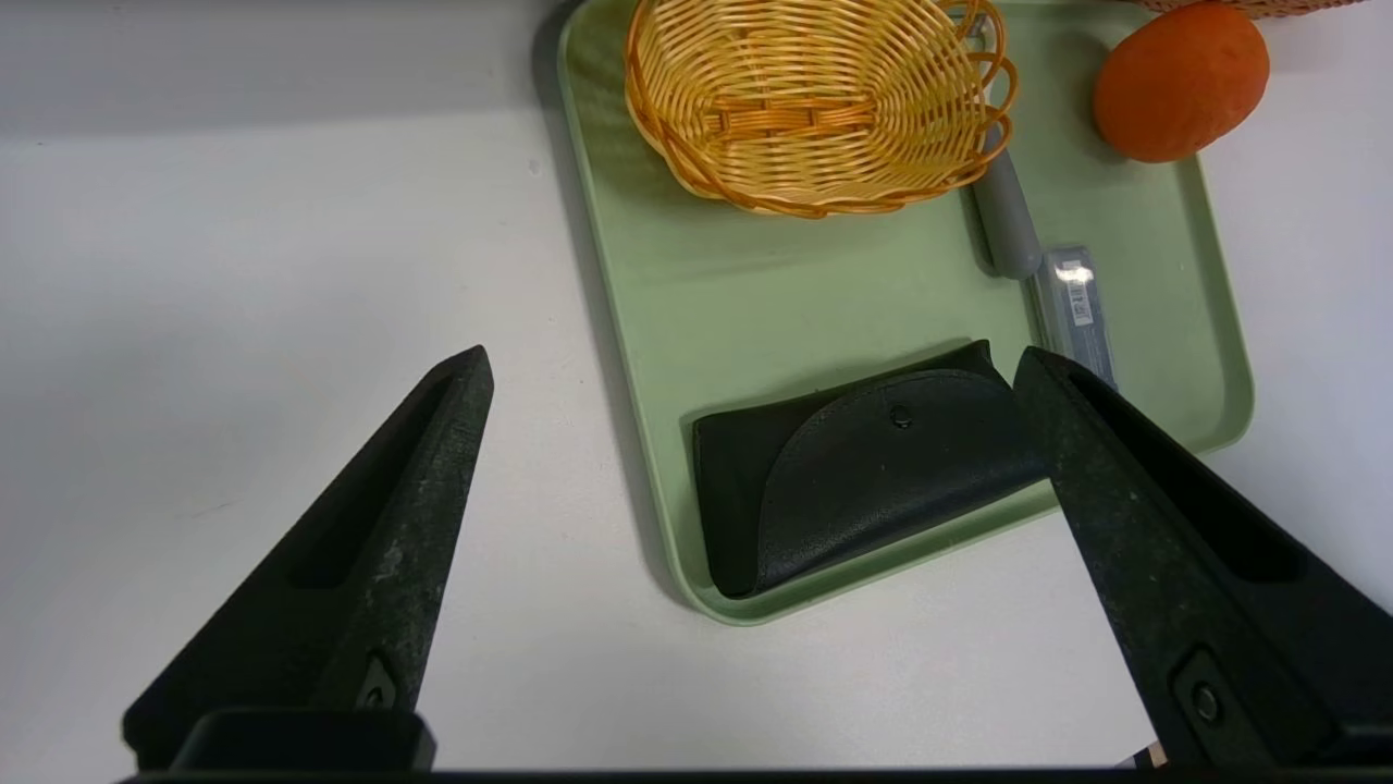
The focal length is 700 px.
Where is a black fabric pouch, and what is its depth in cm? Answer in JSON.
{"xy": [839, 469], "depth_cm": 27.6}
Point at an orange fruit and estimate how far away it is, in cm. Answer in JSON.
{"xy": [1182, 77], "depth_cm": 34.9}
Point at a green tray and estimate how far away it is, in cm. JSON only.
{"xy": [771, 306], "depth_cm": 31.2}
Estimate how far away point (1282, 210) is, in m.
0.46
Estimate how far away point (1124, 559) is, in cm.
9.1
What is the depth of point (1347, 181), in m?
0.49
